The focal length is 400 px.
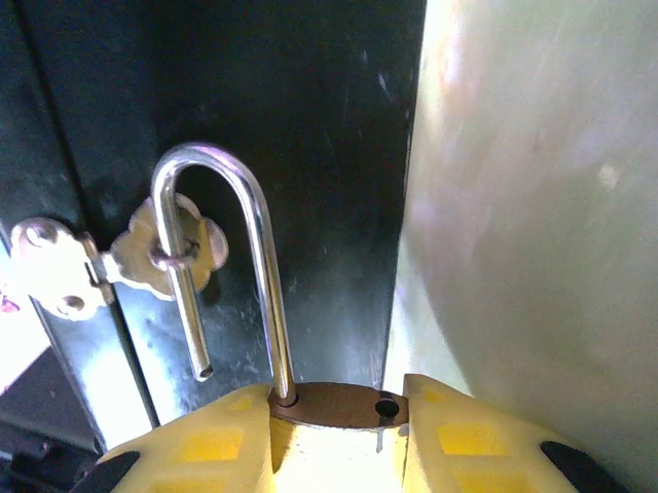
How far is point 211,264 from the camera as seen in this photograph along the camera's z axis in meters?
0.086

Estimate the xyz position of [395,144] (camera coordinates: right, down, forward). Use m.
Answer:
(0.014, -0.023, 0.091)

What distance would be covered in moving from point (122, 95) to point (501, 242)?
7.3 cm

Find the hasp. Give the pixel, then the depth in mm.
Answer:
(62, 270), 77 mm

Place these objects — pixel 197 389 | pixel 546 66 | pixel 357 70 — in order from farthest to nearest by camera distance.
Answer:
pixel 197 389 > pixel 357 70 > pixel 546 66

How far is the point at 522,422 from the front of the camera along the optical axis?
70mm

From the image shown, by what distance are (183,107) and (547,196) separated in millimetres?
65

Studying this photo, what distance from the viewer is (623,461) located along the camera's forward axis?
0.184 ft

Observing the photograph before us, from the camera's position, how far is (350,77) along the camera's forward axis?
3.14 inches

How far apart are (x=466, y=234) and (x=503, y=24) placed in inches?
1.47

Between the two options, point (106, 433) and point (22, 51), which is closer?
point (22, 51)

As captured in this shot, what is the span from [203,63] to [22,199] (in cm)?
4.1

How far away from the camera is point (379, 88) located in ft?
0.271

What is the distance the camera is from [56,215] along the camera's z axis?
0.074 m

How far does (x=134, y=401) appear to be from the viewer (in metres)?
0.110

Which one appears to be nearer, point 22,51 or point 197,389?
point 22,51

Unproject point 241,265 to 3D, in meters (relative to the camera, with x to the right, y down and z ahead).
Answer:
(-0.020, 0.004, 0.090)

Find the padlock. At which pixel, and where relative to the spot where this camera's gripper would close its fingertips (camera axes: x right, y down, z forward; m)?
[334, 403], offset (-0.001, -0.005, -0.013)

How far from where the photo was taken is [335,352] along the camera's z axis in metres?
0.121
